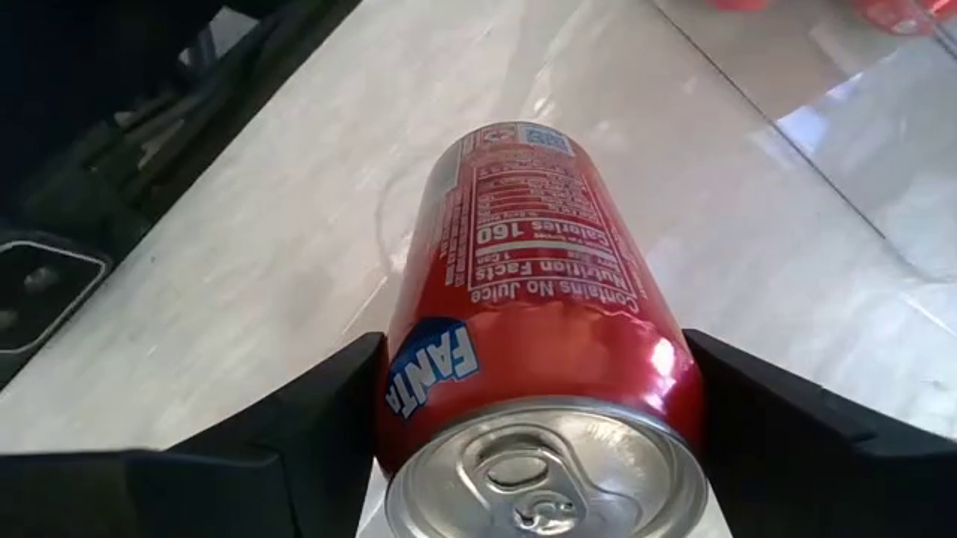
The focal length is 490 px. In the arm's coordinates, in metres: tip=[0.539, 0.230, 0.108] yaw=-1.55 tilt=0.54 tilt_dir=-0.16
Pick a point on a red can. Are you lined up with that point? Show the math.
Red can: pixel (540, 359)
Where the gripper would land: (533, 352)
Gap right in the image ≈ -0.007 m
Gap up in the image ≈ -0.002 m
Image right, in the arm's axes = (cos(yaw), sin(yaw)) = (cos(-1.55), sin(-1.55)) = (0.021, -1.000)
Image up, in the arm's axes = (-sin(yaw), cos(yaw)) = (1.000, 0.021)
Move = gap right * image right + gap up * image up = -0.007 * (0.021, -1.000) + (-0.002) * (1.000, 0.021) = (-0.002, 0.007) m
Goal = tip + move = (0.539, 0.230) + (-0.002, 0.007) = (0.537, 0.237) m
Length of the move = sqrt((-0.002)^2 + 0.007^2) = 0.007 m
Lined up (within 0.02 m)? 0.007 < 0.02, so yes
